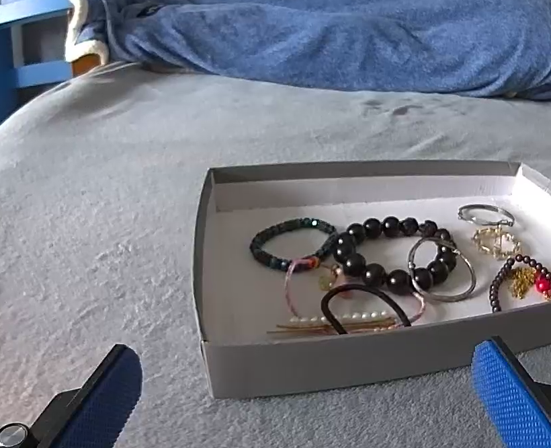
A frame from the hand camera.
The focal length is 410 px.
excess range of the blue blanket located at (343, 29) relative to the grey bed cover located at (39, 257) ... 25.5 in.
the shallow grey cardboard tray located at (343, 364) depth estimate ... 6.6 in.
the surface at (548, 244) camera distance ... 11.2 in.
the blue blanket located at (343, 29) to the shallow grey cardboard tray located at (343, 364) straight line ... 36.6 in.
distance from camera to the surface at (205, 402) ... 6.8 in.
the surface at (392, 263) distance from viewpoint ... 10.6 in.
